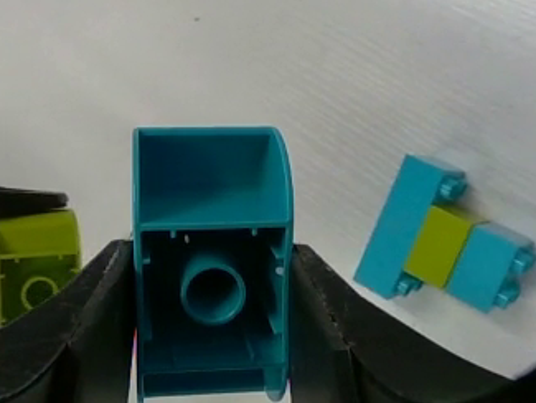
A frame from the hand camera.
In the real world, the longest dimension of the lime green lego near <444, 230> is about 0.035 m.
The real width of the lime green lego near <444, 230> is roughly 0.018 m.
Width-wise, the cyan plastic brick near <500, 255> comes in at 0.026 m.
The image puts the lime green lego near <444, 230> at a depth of 0.276 m.
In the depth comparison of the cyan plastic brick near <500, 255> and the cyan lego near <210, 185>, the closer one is the cyan lego.
